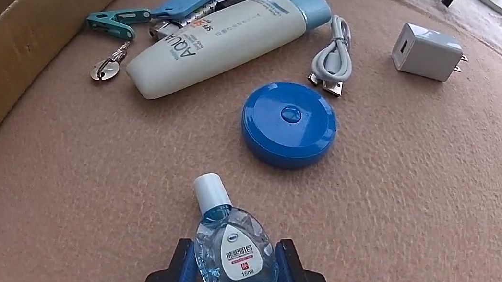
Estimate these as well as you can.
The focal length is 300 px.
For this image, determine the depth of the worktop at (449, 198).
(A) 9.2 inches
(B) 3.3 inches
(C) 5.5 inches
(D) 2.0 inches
C
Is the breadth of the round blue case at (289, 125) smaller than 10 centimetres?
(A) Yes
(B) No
A
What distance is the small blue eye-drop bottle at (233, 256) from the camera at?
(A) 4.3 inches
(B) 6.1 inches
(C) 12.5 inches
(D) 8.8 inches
A
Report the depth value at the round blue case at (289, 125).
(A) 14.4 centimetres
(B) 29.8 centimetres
A
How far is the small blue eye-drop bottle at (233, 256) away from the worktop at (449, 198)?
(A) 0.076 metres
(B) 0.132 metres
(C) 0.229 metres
B
